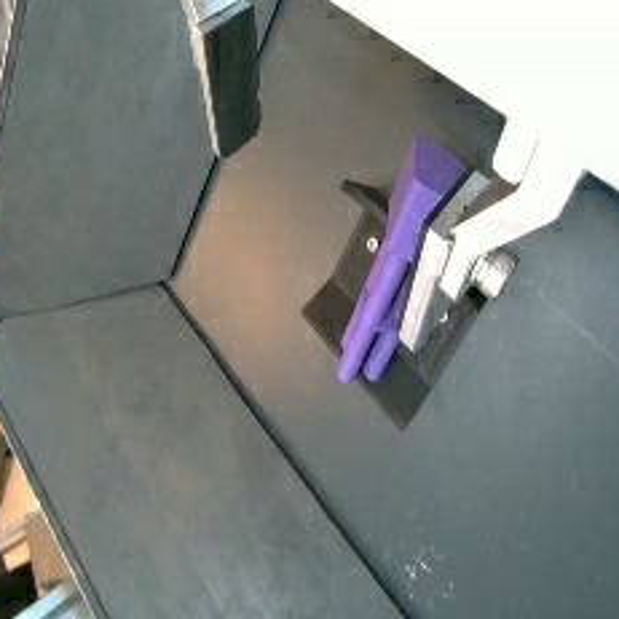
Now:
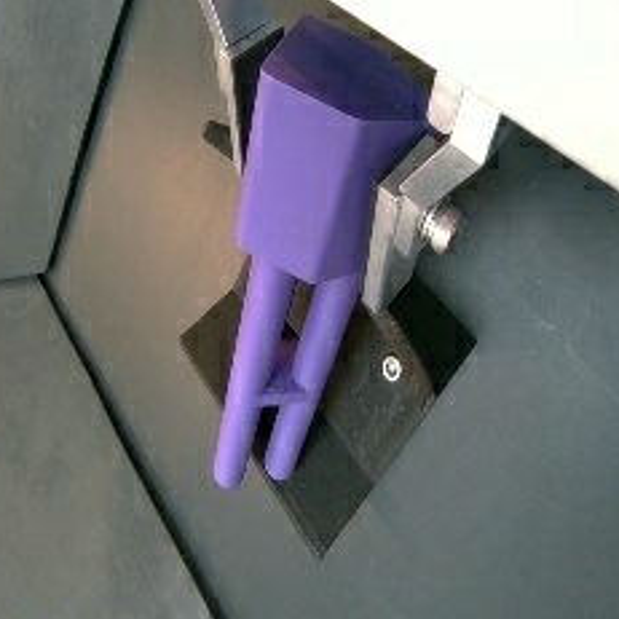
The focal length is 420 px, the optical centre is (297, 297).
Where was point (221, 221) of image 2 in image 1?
[319, 234]
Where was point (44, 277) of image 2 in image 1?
[165, 283]
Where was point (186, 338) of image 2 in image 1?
[306, 308]
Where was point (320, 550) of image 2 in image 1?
[404, 425]
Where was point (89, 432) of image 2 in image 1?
[215, 389]
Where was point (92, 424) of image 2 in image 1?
[216, 383]
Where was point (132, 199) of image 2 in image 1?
[246, 222]
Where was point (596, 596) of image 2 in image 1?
[561, 426]
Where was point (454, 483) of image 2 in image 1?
[480, 379]
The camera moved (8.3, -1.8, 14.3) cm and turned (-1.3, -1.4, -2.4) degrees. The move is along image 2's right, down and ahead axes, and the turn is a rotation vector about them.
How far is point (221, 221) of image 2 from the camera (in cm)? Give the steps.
In image 1: (319, 234)
Lens distortion: small, but non-square pixels can throw off triangulation
Depth ≈ 26.9 cm
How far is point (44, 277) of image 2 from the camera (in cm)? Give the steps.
In image 1: (165, 283)
Lens distortion: small
Without the rotation = (165, 283) rotated by (1.3, 1.4, 2.4) degrees = (177, 268)
Parallax in x = 177 - 44 = 133 px
Pixels from centre = 177 - 297 = -120 px
Depth = (focal length × move right - pixels from centre × move ahead) / parallax = (420 × 8.3 - (-120) × 14.3) / 133 = (3486 - (-1716)) / 133 = 5202 / 133 = 39.1 cm
